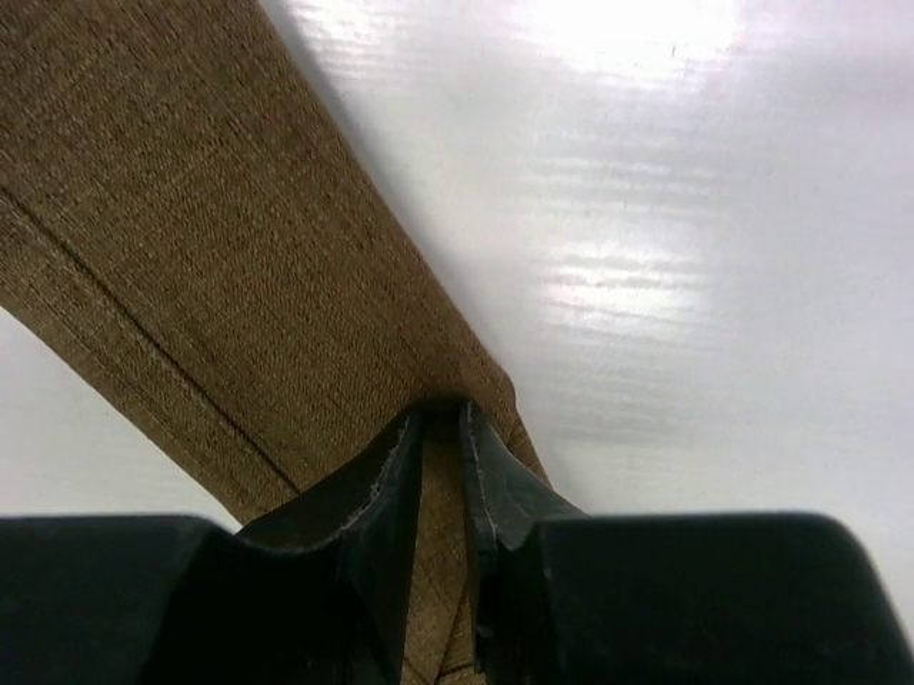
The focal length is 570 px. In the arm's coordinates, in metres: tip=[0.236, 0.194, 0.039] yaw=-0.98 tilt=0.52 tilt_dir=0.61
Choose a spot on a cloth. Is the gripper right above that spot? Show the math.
Cloth: at (204, 250)
Spot straight below the gripper: (440, 412)
Error right in the picture ≈ -0.055 m
Error up in the picture ≈ 0.045 m
Picture right, in the arm's axes = (cos(yaw), sin(yaw)) = (cos(-0.98), sin(-0.98)) = (0.557, -0.830)
Picture up, in the arm's axes = (-sin(yaw), cos(yaw)) = (0.830, 0.557)
Move = error right × picture right + error up × picture up = -0.055 × (0.557, -0.830) + 0.045 × (0.830, 0.557) = (0.007, 0.071) m
Goal = tip + move = (0.236, 0.194) + (0.007, 0.071) = (0.243, 0.265) m
Length of the move = √(0.007² + 0.071²) = 0.071 m
Lined up (within 0.02 m)? 0.071 ≥ 0.02, so no
